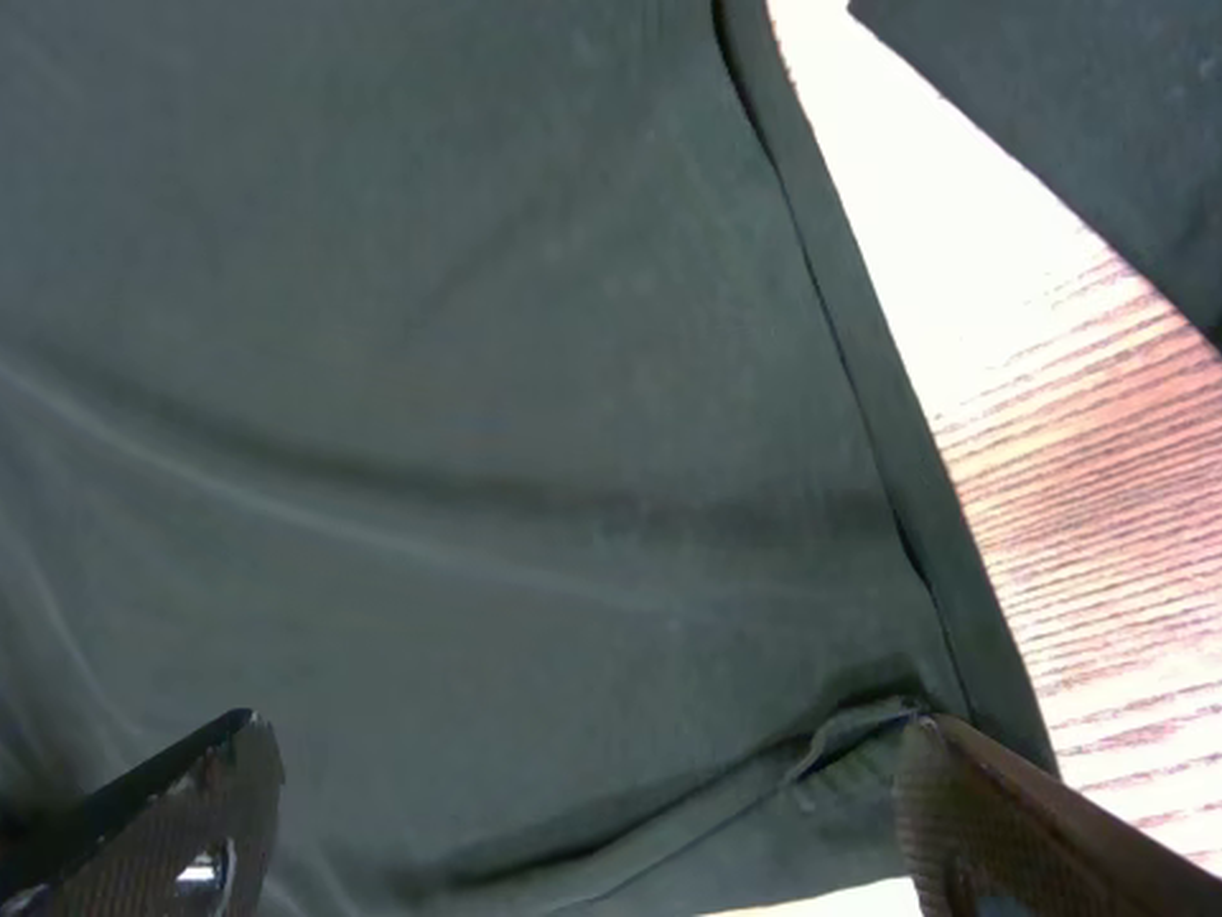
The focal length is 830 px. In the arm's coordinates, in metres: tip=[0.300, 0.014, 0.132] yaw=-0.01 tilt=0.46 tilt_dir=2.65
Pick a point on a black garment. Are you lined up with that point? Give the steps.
Black garment: pixel (380, 431)
Where the gripper would land: (802, 479)
Offset right in the picture ≈ -0.141 m
Offset up in the picture ≈ 0.001 m
Picture right, in the arm's axes = (cos(yaw), sin(yaw)) = (cos(-0.01), sin(-0.01)) = (1.000, -0.010)
Picture up, in the arm's axes = (-sin(yaw), cos(yaw)) = (0.010, 1.000)
Move = offset right × picture right + offset up × picture up = -0.141 × (1.000, -0.010) + 0.001 × (0.010, 1.000) = (-0.141, 0.002) m
Goal = tip + move = (0.300, 0.014) + (-0.141, 0.002) = (0.159, 0.016) m
Distance to move = √((-0.141)² + 0.002²) = 0.141 m
Lined up (within 0.02 m)? 0.141 ≥ 0.02, so no
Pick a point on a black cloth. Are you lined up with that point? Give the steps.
Black cloth: pixel (1190, 113)
Where the gripper would land: (802, 479)
Offset right in the picture ≈ 0.074 m
Offset up in the picture ≈ 0.087 m
Picture right, in the arm's axes = (cos(yaw), sin(yaw)) = (cos(-0.01), sin(-0.01)) = (1.000, -0.010)
Picture up, in the arm's axes = (-sin(yaw), cos(yaw)) = (0.010, 1.000)
Move = offset right × picture right + offset up × picture up = 0.074 × (1.000, -0.010) + 0.087 × (0.010, 1.000) = (0.075, 0.086) m
Goal = tip + move = (0.300, 0.014) + (0.075, 0.086) = (0.375, 0.100) m
Distance to move = √(0.075² + 0.086²) = 0.114 m
Lined up (within 0.02 m)? 0.114 ≥ 0.02, so no
